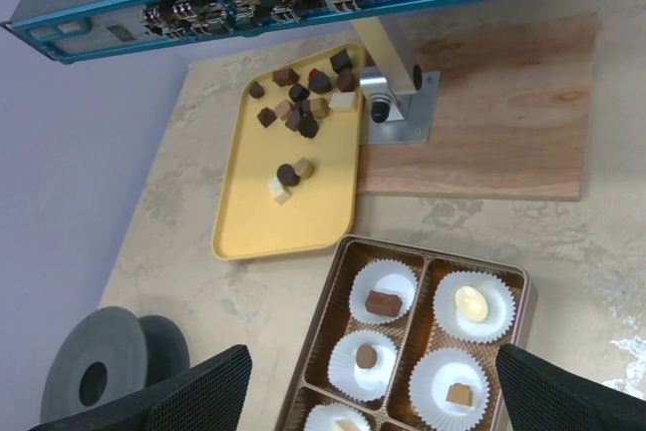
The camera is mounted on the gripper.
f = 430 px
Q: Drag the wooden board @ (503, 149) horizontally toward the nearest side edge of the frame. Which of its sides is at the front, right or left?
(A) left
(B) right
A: (B) right
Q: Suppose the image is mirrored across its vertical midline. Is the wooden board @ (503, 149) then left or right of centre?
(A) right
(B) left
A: (B) left
